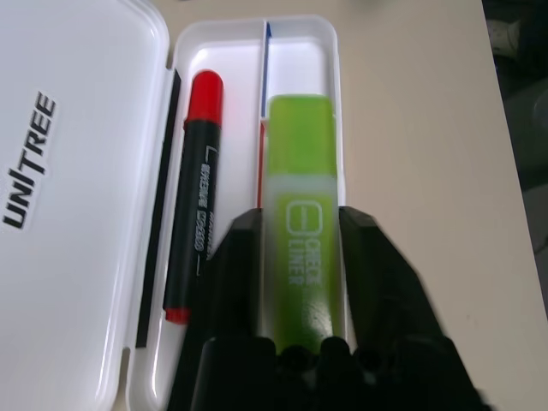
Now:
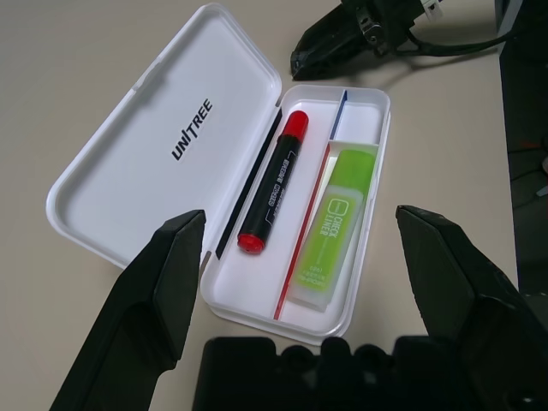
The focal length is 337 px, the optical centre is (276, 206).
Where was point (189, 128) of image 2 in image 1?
[24, 162]
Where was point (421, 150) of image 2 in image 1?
[390, 104]
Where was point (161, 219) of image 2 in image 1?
[25, 344]
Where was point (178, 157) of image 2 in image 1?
[20, 224]
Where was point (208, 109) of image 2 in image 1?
[49, 112]
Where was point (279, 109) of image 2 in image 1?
[174, 72]
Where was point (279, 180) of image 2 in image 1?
[202, 202]
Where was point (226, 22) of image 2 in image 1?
out of view
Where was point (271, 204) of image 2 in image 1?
[199, 247]
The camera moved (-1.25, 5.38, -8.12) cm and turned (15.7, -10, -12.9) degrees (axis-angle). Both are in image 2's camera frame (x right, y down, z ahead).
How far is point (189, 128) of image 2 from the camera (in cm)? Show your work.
Match in image 1: (24, 162)
Lens distortion: too large to triangulate
Depth by eye ~ 22.3 cm
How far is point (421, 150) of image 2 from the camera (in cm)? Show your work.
Match in image 1: (390, 104)
Lens distortion: small
With the camera's turn undone = (390, 104) rotated by (-15.7, 10, 12.9) degrees = (466, 230)
Parallax in y = 230 - 150 = 80 px
Pixels from centre = 230 - 206 = 24 px
Depth = (focal length * move down - pixels from centre * move ahead) / parallax = (337 * 5.38 - 24 * (-8.12)) / 80 = (1813.06 - (-194.88)) / 80 = 2007.94 / 80 = 25.1 cm
